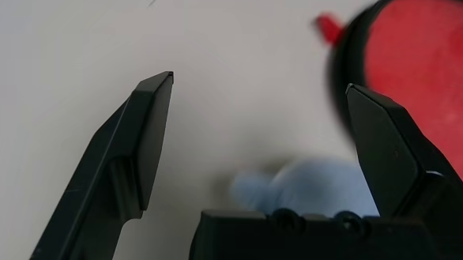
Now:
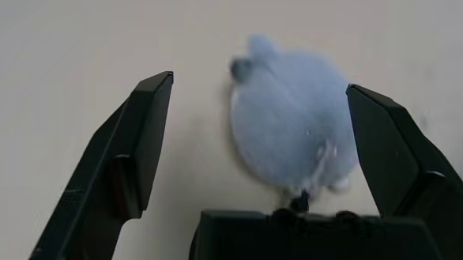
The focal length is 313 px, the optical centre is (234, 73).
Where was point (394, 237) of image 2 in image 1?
on the gripper
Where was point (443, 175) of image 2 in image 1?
on the gripper
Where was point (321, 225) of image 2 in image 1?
on the gripper
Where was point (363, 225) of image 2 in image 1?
on the gripper
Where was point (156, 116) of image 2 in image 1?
on the gripper
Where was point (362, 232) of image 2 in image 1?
on the gripper
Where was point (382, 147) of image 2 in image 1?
on the gripper
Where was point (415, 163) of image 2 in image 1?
on the gripper
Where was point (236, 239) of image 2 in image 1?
on the gripper
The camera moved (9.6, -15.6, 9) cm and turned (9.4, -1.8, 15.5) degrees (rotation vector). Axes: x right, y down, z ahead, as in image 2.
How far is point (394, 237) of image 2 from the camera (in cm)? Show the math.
Same point in image 1: it moves with the camera, so can't triangulate
Estimated depth ~ 5.8 cm
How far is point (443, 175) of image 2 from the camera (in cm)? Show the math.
Same point in image 1: it moves with the camera, so can't triangulate
Estimated depth ~ 7.6 cm
